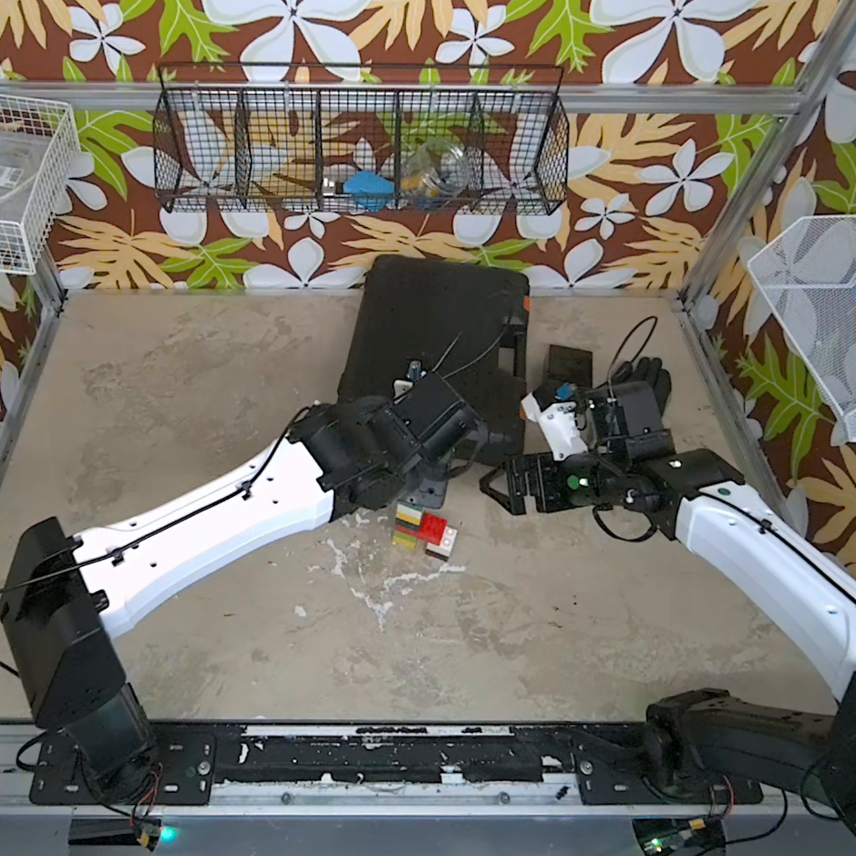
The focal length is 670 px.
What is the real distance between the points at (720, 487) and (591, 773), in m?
0.40
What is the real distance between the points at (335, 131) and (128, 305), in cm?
52.7
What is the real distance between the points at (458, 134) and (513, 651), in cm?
71.3
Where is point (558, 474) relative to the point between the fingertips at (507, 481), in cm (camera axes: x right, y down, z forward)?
3.2, -2.6, -10.0
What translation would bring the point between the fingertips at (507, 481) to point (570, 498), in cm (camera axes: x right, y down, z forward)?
4.3, -0.1, -10.7
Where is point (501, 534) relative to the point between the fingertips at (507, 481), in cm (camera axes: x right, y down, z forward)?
1.6, 9.1, 9.3
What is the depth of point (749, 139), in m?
1.02
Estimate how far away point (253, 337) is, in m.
1.17
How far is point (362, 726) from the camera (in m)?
0.79
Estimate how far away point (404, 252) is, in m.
1.19
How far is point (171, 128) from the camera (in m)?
0.96
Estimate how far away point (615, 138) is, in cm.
101.6
